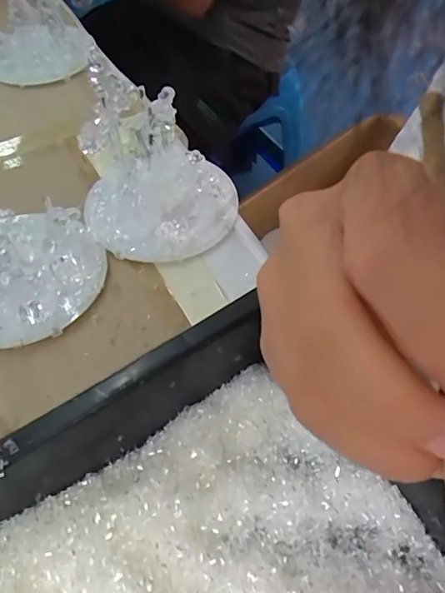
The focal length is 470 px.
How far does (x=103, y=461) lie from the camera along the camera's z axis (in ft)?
0.834

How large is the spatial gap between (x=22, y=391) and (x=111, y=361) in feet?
0.202

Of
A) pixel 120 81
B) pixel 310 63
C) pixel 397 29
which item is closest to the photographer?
pixel 120 81

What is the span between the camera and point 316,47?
97.0 cm

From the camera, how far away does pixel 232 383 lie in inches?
10.73

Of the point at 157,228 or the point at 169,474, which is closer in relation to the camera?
the point at 169,474

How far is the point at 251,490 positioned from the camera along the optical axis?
25.8 centimetres

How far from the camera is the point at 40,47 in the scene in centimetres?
57.6

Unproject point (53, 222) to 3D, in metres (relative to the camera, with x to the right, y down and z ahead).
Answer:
(-0.129, -0.056, 0.357)

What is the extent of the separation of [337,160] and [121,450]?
75.7cm

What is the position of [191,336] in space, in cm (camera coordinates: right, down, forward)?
(-1.6, 2.0, 23.7)

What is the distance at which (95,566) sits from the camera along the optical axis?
0.226 meters

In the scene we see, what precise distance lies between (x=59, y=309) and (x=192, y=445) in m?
0.153

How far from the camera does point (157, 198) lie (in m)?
0.395

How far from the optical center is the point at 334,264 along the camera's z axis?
119 millimetres

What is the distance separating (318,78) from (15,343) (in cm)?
93.6

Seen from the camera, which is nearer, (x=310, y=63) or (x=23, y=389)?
(x=23, y=389)

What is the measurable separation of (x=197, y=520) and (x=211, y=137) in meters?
0.813

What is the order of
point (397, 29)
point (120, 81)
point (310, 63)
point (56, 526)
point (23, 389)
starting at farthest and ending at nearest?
point (397, 29) → point (310, 63) → point (120, 81) → point (23, 389) → point (56, 526)

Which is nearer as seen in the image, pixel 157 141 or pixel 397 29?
pixel 157 141

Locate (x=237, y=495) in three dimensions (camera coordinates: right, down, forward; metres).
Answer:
(0.008, 0.109, 0.256)

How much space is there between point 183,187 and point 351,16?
819 millimetres

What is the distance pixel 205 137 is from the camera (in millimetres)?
924
